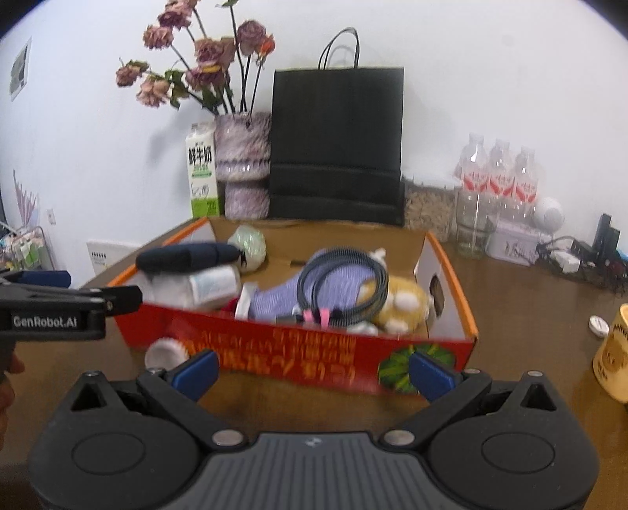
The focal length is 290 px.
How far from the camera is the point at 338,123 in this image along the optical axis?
46.8 cm

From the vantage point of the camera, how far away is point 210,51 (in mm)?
355

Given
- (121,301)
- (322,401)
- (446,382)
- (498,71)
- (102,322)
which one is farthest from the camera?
(498,71)

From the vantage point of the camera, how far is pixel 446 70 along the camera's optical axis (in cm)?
43.8

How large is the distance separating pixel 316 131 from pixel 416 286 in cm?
36.6

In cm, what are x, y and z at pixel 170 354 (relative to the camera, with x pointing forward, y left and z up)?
(22.4, 12.4, -6.1)

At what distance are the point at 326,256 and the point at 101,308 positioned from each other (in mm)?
220

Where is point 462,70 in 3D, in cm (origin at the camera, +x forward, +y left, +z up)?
(42.7, -30.6, 44.1)

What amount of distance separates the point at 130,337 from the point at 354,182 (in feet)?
1.439

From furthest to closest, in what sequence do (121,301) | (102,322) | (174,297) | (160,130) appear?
1. (160,130)
2. (174,297)
3. (121,301)
4. (102,322)

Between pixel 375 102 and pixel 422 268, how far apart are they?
0.302 meters

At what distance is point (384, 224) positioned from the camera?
528mm

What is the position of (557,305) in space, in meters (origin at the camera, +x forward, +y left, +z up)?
(0.332, -0.372, -0.034)

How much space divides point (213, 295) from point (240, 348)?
86 mm

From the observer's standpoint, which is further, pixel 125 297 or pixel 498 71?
pixel 498 71

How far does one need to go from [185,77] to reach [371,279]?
60.6cm

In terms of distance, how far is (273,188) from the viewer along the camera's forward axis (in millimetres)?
559

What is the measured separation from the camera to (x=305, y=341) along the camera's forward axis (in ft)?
0.661

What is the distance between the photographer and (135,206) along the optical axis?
0.832 meters

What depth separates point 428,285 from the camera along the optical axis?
32.8 cm

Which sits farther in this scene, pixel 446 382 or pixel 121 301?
pixel 121 301

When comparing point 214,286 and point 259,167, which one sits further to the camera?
point 259,167

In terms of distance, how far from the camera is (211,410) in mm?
209
